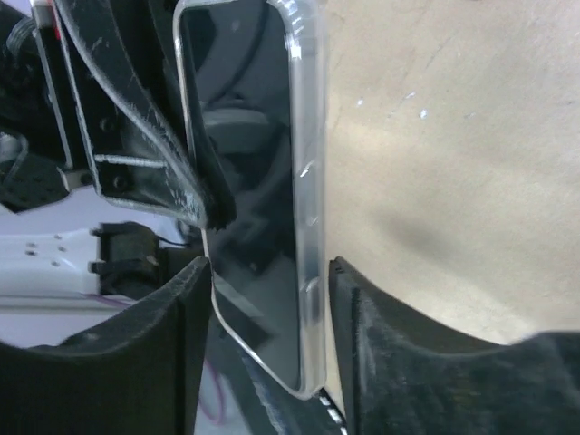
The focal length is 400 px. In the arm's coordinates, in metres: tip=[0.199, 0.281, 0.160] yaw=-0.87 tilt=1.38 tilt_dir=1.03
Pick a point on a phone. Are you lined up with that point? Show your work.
Phone: at (249, 43)
Going straight down, the gripper lands at: (274, 264)
Gap right in the picture ≈ 0.037 m, ignoring height (the point only appears left of the landing spot because of the viewpoint)
Gap up in the picture ≈ 0.060 m
Picture right, in the arm's axes = (cos(yaw), sin(yaw)) = (cos(-0.87), sin(-0.87)) = (0.645, -0.764)
Picture up, in the arm's axes = (-sin(yaw), cos(yaw)) = (0.764, 0.645)
Move = gap right * picture right + gap up * picture up = 0.037 * (0.645, -0.764) + 0.060 * (0.764, 0.645) = (0.070, 0.010) m
Goal = tip + move = (0.199, 0.281) + (0.070, 0.010) = (0.269, 0.291) m
Length of the move = sqrt(0.070^2 + 0.010^2) = 0.071 m
Lined up (within 0.02 m)? 0.071 >= 0.02, so no
